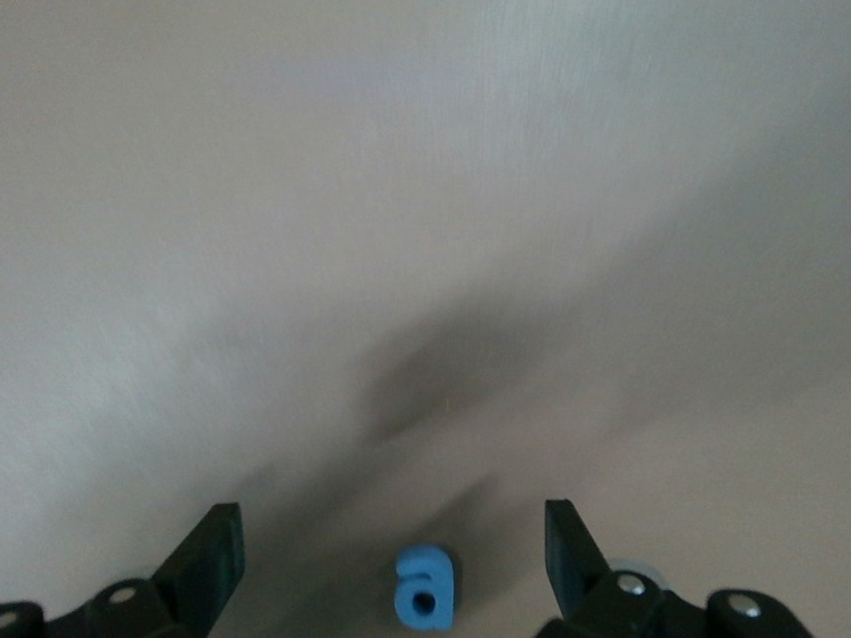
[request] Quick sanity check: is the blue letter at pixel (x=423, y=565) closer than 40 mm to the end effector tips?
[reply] No
